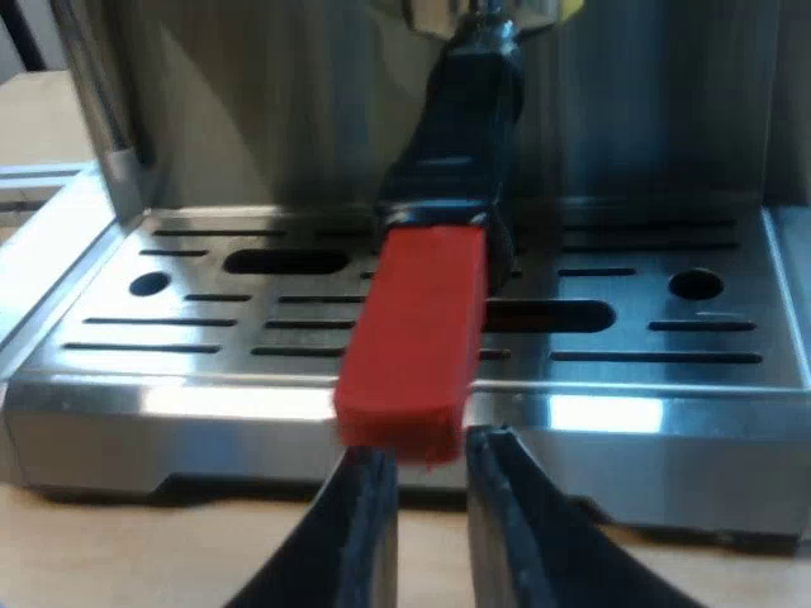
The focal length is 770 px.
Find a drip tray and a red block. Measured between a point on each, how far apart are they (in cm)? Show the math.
Drip tray: pixel (640, 336), depth ≈ 26.3 cm
Red block: pixel (412, 354), depth ≈ 12.6 cm
Gap in the image plane ≈ 7.6 cm
Depth gap = 26.3 − 12.6 = 13.7 cm
Distance = √(gap in the image plane² + depth gap²) = √(7.6² + 13.7²) = 15.7 cm
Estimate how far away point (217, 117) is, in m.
0.344
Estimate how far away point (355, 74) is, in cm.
31.9
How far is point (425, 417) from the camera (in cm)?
11.8
